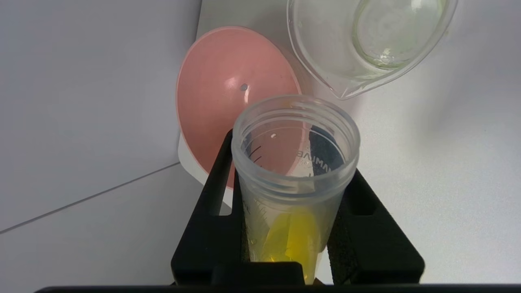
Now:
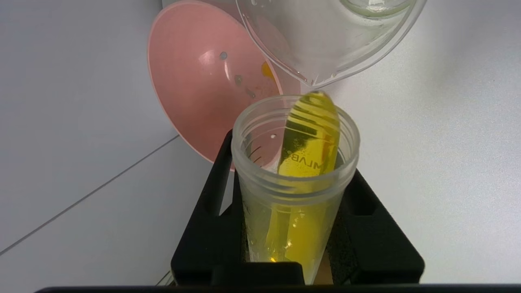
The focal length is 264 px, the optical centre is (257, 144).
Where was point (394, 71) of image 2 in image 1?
[399, 115]
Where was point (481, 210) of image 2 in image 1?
[478, 260]
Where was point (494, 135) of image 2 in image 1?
[488, 181]
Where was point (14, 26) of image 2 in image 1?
[73, 23]
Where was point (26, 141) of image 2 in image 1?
[39, 129]
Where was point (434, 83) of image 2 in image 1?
[434, 128]
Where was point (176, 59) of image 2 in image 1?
[202, 81]
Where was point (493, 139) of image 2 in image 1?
[486, 185]
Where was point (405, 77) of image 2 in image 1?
[408, 122]
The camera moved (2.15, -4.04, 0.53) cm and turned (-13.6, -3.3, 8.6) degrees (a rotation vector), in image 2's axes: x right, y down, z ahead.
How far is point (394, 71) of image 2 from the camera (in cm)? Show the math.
In image 1: (399, 115)
Lens distortion: small
With the camera's turn undone = (399, 115) rotated by (13.6, 3.3, -8.6) degrees = (418, 22)
Parallax in y = 22 − 71 = -49 px
Pixels from centre = 22 − 144 = -122 px
Depth = (focal length × move down − pixels from centre × move ahead) ÷ parallax = (264 × (-4.04) − (-122) × 0.53) ÷ (-49) = (-1066.56 − (-64.66)) ÷ (-49) = -1001.9 ÷ (-49) = 20.4 cm
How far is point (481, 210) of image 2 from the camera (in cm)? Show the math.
In image 1: (478, 260)
Lens distortion: small
With the camera's turn undone = (478, 260) rotated by (13.6, 3.3, -8.6) degrees = (501, 161)
Parallax in y = 161 − 210 = -49 px
Pixels from centre = 161 − 144 = 17 px
Depth = (focal length × move down − pixels from centre × move ahead) ÷ parallax = (264 × (-4.04) − 17 × 0.53) ÷ (-49) = (-1066.56 − 9.01) ÷ (-49) = -1075.57 ÷ (-49) = 22.0 cm
